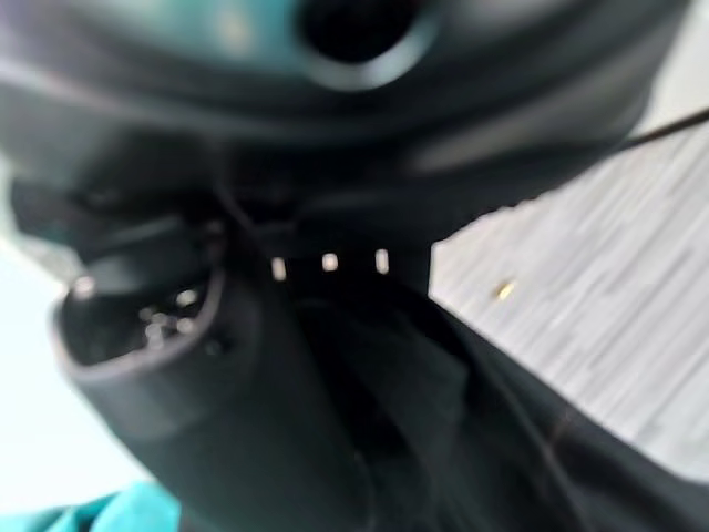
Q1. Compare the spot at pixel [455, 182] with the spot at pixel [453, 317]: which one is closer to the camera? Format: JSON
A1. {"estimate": "spot at pixel [455, 182]"}

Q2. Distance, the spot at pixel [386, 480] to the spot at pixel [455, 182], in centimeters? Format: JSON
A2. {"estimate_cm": 8.9}

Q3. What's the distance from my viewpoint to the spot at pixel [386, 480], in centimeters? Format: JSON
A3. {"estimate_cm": 10.1}

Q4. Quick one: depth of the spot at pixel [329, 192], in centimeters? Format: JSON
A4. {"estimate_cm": 6.1}

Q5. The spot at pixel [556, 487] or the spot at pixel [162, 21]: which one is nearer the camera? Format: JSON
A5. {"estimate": "spot at pixel [162, 21]"}

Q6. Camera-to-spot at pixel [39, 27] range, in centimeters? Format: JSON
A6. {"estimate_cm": 4.1}

